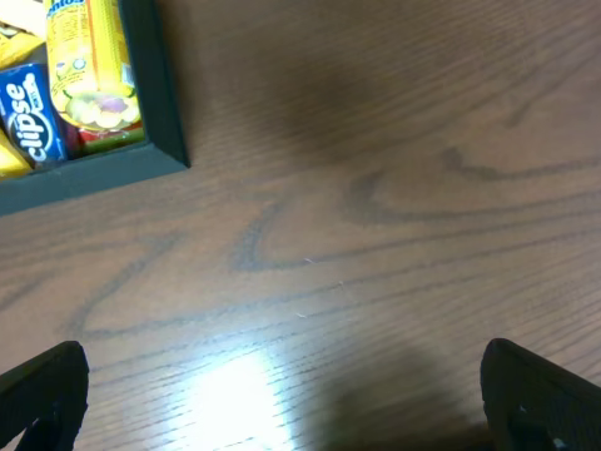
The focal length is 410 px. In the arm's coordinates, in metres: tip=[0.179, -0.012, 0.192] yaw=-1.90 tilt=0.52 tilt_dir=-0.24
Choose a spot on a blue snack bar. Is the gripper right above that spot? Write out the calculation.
Blue snack bar: at (41, 135)
Going straight down, the gripper lands at: (294, 295)
Offset right in the image ≈ -0.165 m
Offset up in the image ≈ 0.105 m
Image right, in the arm's axes = (cos(yaw), sin(yaw)) = (cos(-1.90), sin(-1.90)) = (-0.323, -0.946)
Image up, in the arm's axes = (-sin(yaw), cos(yaw)) = (0.946, -0.323)
Move = offset right × image right + offset up × image up = -0.165 × (-0.323, -0.946) + 0.105 × (0.946, -0.323) = (0.153, 0.122) m
Target = tip + move = (0.179, -0.012) + (0.153, 0.122) = (0.332, 0.110) m
Length of the move = √(0.153² + 0.122²) = 0.196 m
Lined up (within 0.02 m)? 0.196 ≥ 0.02, so no
